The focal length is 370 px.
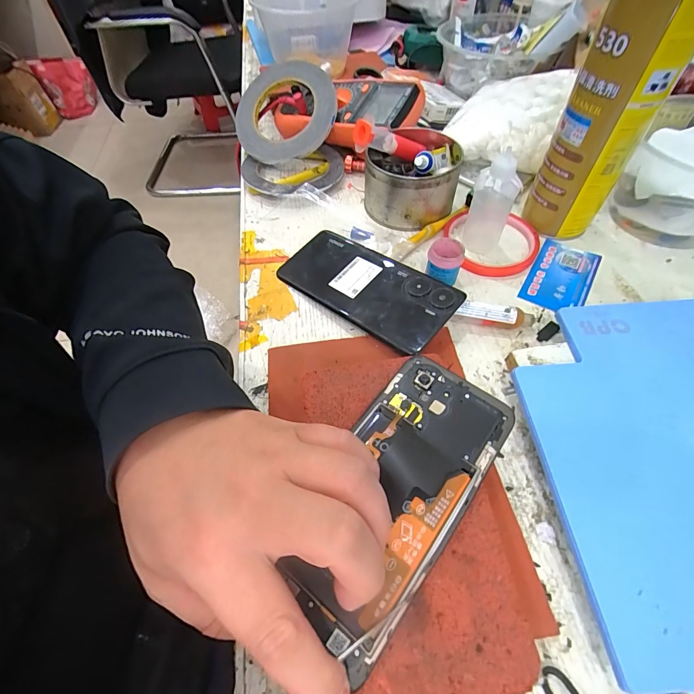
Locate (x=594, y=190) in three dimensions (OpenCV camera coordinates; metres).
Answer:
(0.215, -0.136, 0.324)

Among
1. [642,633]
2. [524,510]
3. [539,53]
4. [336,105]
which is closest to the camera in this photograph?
[642,633]

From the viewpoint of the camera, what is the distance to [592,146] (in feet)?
0.97

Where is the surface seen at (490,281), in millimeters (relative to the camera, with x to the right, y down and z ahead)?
(132, -60, 343)

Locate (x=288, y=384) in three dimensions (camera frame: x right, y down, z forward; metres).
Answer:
(-0.044, 0.029, 0.281)

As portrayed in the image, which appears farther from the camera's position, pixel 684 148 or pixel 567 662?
pixel 684 148

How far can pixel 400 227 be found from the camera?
1.264 feet

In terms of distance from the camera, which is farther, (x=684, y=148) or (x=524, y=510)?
(x=684, y=148)

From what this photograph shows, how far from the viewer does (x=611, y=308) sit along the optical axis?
286 millimetres

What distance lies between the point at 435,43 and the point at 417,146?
269 mm

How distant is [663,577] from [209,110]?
2.52 meters

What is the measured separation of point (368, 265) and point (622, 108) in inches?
8.50

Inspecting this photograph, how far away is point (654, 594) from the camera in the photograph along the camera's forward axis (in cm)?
18.4

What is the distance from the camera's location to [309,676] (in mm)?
140

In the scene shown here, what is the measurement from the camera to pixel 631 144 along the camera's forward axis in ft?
0.97

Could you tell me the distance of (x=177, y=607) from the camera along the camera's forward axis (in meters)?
0.17

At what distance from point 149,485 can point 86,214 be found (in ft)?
0.73

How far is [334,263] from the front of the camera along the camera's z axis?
13.51 inches

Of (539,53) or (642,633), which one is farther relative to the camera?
(539,53)

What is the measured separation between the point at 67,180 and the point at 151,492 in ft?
0.82

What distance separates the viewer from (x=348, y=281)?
0.33m

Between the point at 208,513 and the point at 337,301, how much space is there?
20.2 cm

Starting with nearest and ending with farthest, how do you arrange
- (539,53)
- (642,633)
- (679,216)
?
(642,633)
(679,216)
(539,53)
